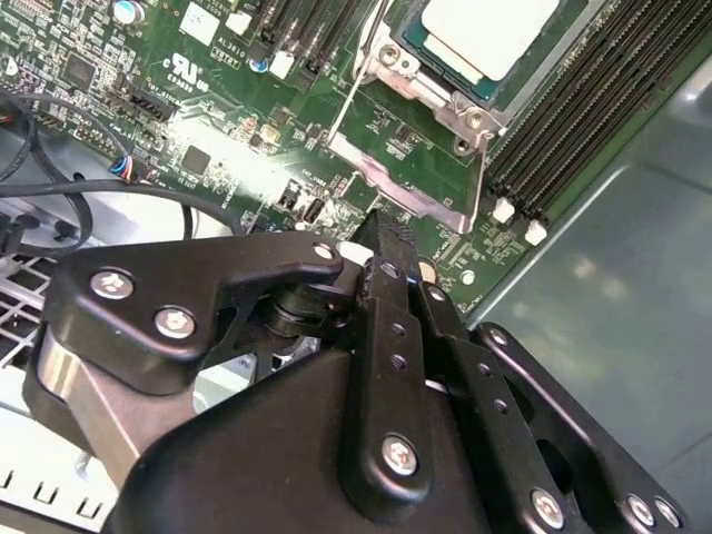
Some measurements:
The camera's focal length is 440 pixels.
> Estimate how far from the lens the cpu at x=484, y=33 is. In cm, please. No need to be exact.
18 centimeters
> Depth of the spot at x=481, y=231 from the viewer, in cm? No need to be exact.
22 centimeters
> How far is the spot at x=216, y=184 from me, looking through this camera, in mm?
212 millimeters
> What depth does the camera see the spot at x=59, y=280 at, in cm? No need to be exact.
7 centimeters
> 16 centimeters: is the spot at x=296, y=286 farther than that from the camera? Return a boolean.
False
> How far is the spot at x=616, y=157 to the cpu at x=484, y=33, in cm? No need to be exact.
9 centimeters
